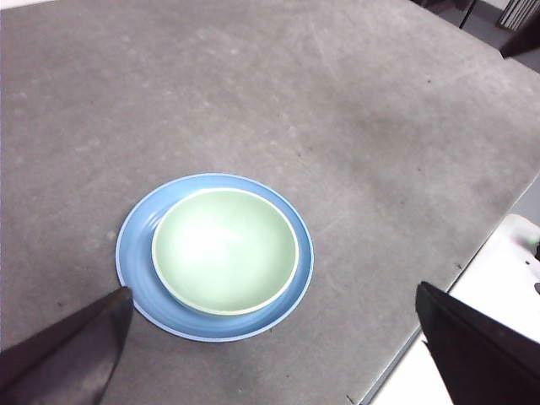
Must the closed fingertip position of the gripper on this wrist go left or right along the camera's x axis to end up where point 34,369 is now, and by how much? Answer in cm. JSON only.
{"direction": "left", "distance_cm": 5.1}

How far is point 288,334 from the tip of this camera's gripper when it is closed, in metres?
0.28

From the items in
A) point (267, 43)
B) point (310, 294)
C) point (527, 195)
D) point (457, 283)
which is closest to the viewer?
point (310, 294)

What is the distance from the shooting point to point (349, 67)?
0.72 m

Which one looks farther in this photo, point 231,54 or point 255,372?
point 231,54

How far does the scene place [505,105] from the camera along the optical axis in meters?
0.73

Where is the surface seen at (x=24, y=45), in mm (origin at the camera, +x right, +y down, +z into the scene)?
(-388, -242, 589)

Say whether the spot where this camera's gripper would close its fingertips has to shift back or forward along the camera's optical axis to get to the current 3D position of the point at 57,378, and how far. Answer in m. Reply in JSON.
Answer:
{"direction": "back", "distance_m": 0.037}

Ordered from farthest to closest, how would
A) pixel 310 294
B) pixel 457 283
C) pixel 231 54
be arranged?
pixel 231 54, pixel 457 283, pixel 310 294

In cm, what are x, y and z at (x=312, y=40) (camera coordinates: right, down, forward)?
(7.1, -32.3, 76.0)

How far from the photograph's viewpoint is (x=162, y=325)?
343 mm

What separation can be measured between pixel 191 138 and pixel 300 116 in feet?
0.58

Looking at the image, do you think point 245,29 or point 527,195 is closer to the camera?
point 527,195

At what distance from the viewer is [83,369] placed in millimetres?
96

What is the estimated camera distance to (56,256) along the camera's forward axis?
38.7 centimetres

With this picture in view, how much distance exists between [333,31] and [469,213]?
18.97 inches

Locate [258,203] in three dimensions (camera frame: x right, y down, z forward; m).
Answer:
(-0.020, 0.001, 0.418)

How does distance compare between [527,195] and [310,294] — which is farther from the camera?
[527,195]

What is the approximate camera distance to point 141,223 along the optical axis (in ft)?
1.35

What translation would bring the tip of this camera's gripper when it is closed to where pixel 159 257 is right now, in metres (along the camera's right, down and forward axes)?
(-0.107, 0.020, 0.223)

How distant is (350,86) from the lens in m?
0.68

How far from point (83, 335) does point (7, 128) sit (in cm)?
49.6

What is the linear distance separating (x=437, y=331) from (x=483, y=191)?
529mm

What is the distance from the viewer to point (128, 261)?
380 mm

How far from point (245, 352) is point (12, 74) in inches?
19.91

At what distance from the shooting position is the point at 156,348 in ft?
1.15

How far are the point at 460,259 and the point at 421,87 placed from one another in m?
0.38
